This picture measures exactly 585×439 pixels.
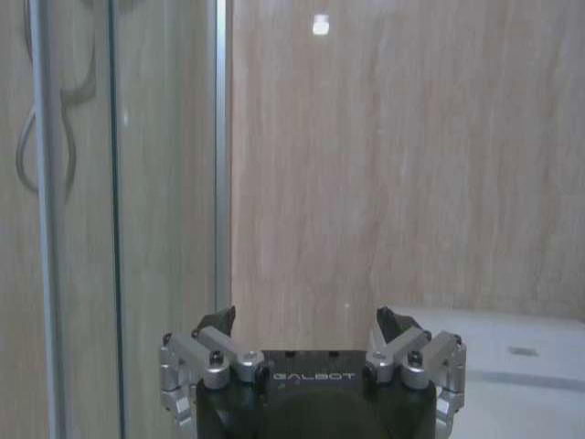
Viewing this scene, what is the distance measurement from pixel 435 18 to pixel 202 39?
1.759 feet

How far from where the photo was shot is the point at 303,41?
0.71 meters

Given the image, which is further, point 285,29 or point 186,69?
point 285,29

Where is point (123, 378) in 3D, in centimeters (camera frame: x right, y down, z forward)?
(-22.7, 15.5, 39.6)

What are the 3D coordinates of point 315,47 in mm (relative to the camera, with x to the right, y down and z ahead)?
(55, -320, 709)

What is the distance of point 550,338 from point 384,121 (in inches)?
17.54

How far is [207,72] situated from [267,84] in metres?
0.14

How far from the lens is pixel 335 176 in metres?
0.71

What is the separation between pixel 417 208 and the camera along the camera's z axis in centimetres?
68.4

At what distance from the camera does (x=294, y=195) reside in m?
0.72

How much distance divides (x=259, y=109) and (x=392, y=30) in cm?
34.4

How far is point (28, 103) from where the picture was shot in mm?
741

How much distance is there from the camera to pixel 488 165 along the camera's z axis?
0.66 metres

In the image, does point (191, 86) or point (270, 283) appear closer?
point (191, 86)

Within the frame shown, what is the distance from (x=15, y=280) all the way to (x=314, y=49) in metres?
0.89

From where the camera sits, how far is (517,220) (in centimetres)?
65.5

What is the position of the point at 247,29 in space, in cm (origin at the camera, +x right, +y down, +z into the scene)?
(-11.3, -36.2, 73.0)

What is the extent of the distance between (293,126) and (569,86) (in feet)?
2.00

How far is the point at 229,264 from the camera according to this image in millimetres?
738

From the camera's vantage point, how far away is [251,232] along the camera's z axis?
28.98 inches
